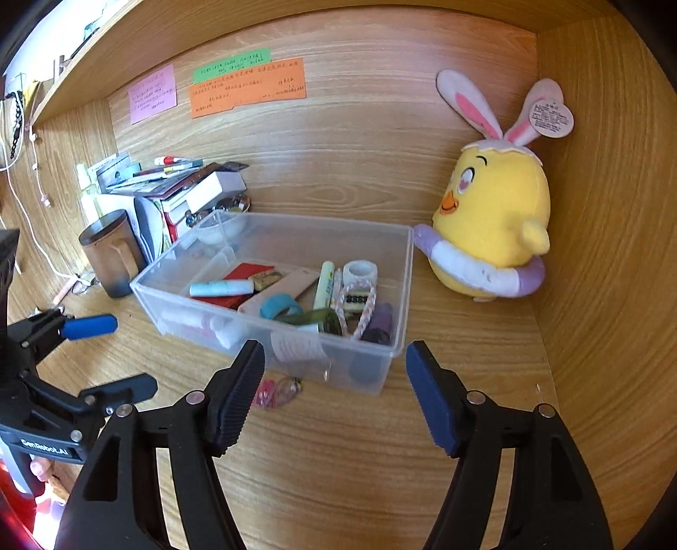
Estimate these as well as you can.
- Is the separation between the spot at pixel (136, 185) and the camera under 20 cm?
- nope
- Estimate depth: the spot at pixel (439, 121). In centimeters, please. No need to be exact.
- 28 cm
- Depth to the spot at pixel (337, 428), please. In centimeters, please. No need to be exact.
- 18 cm
- Would you say the spot at pixel (393, 310) sits under 60 cm away from the camera?
- yep
- Is the spot at pixel (471, 232) more distant from the camera than 40 cm?
- nope
- Is the spot at pixel (451, 221) further back in the scene than the spot at pixel (243, 474)?
- yep
